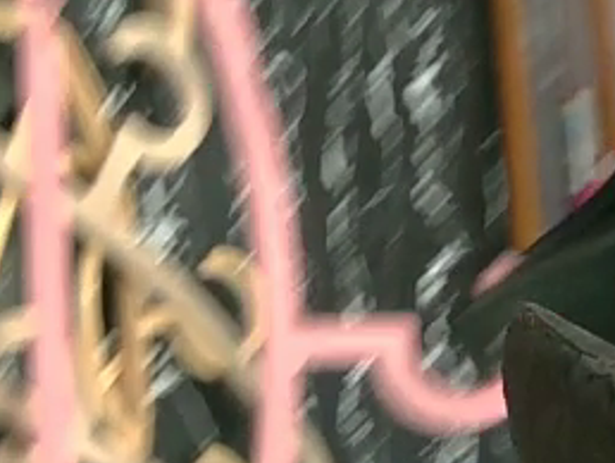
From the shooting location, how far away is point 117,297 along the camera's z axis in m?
0.476

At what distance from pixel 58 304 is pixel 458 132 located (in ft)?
1.488

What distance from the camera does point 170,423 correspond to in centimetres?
50.8

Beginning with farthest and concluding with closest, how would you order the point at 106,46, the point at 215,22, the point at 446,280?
the point at 446,280, the point at 106,46, the point at 215,22

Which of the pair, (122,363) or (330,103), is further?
(330,103)

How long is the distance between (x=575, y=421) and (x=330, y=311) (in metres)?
0.498

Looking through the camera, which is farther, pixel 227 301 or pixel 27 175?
pixel 227 301

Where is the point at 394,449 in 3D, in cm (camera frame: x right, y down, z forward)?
(5.8, 14.7, 64.1)

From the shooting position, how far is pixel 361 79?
0.685m

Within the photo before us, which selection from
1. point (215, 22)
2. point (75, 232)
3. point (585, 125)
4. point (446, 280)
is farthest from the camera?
point (585, 125)

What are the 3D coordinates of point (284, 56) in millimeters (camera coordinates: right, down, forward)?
(-16, -118, 628)

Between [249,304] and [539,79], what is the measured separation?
44.3 centimetres

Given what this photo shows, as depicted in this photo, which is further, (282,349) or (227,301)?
(227,301)

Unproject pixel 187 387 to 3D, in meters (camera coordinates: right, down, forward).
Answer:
(-0.068, 0.087, 0.520)

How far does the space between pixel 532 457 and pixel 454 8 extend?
698 millimetres

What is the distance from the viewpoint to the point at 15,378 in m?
0.430

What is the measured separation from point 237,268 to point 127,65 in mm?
135

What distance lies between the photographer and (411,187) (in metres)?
0.706

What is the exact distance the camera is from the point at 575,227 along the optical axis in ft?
1.378

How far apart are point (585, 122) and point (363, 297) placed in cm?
36.3

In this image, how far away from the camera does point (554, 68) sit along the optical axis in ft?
2.939

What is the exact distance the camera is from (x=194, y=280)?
53.7 centimetres

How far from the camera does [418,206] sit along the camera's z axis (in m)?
0.707
